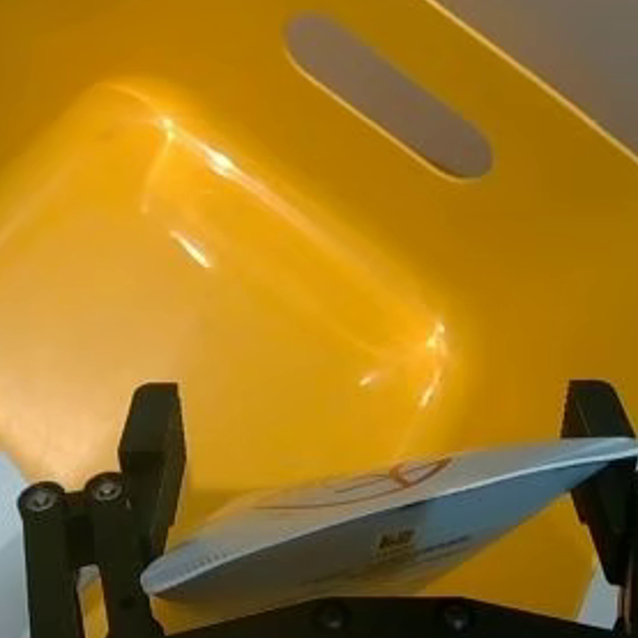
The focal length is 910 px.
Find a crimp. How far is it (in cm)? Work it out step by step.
Location: (383, 517)
Opposite edges: (143, 573), (593, 475)
Size in the image = sqrt((593 - 143)^2 + (573 - 475)^2) = 461 px
Actual size: about 7.2 cm
Distance from the camera = focal length * actual size / size in the image = 910 * 7.2 / 461 = 14.2 cm
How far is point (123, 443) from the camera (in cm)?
15.6
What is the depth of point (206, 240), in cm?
33.8
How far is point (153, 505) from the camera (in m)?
0.15
